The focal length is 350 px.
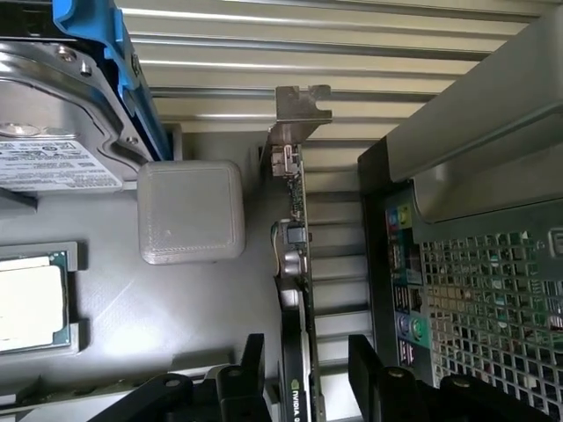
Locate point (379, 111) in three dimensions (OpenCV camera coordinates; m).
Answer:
(0.078, -0.082, 0.273)

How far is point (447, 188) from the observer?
19.1 centimetres

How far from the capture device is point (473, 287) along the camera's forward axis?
6.34 inches

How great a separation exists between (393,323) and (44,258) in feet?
0.724

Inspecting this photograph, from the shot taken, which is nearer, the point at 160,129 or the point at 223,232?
the point at 223,232

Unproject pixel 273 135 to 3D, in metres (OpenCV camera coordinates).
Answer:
(-0.003, -0.031, 0.135)

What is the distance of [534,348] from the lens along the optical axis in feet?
0.430

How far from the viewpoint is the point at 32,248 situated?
199 millimetres

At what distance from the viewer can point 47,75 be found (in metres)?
0.092

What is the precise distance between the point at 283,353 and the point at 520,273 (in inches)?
4.07

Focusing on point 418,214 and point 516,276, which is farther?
point 418,214

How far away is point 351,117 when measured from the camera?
267mm

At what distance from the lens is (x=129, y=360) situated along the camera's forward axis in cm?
21.0

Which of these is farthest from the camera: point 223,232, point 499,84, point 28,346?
point 28,346

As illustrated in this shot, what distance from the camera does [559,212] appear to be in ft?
0.375

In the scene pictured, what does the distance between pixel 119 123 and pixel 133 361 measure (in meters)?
0.153

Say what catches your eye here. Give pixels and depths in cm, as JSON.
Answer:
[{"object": "blue bracket", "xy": [113, 35], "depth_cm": 8.9}, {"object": "square processor chip", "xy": [26, 303], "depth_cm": 19.0}]

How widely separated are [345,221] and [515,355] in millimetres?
135
